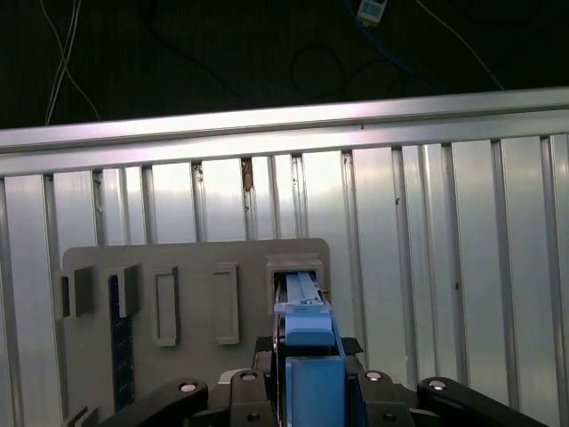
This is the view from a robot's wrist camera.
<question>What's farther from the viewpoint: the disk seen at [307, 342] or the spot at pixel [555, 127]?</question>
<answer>The spot at pixel [555, 127].</answer>
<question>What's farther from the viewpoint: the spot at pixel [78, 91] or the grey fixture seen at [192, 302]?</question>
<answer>The spot at pixel [78, 91].</answer>
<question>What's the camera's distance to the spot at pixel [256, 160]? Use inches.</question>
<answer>Depth: 11.1 inches.</answer>
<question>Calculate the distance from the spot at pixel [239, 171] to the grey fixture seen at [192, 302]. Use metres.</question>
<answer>Close to 0.108 metres.</answer>
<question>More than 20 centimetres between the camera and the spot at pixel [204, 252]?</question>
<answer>Yes.</answer>
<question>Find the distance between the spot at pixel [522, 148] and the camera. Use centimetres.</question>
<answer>The camera is 28.0 centimetres from the spot at pixel [522, 148].</answer>
